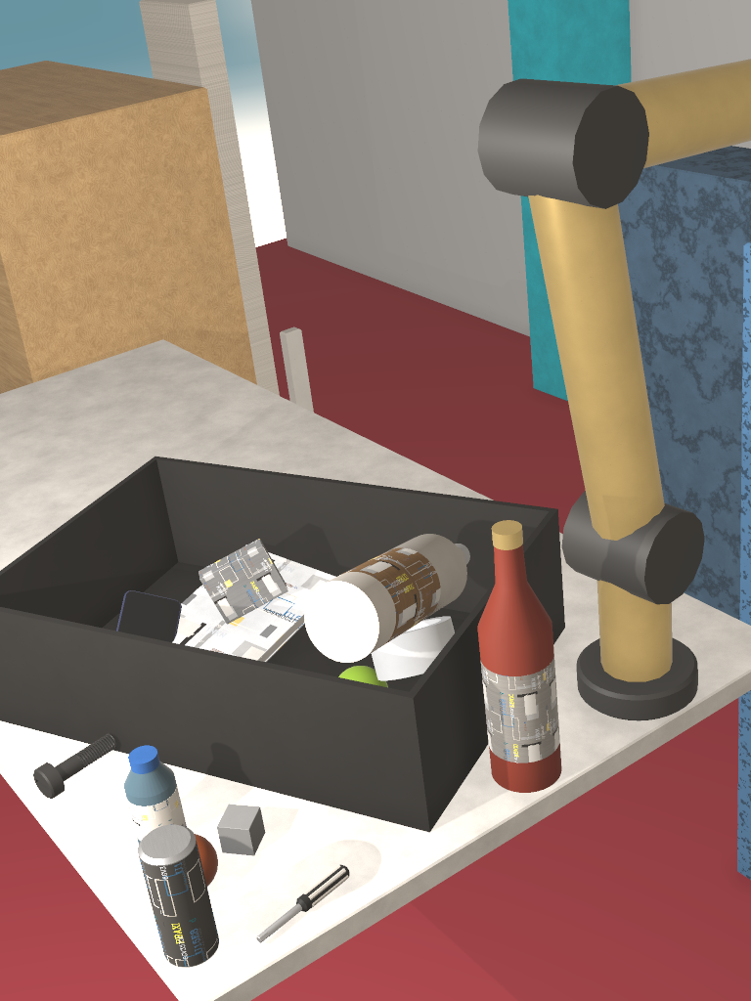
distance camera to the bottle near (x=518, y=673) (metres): 1.35
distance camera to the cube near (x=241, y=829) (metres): 1.37
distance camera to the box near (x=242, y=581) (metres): 1.67
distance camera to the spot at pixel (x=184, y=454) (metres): 2.29
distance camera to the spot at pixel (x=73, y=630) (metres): 1.50
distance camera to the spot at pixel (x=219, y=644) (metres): 1.67
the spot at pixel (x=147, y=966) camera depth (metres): 2.47
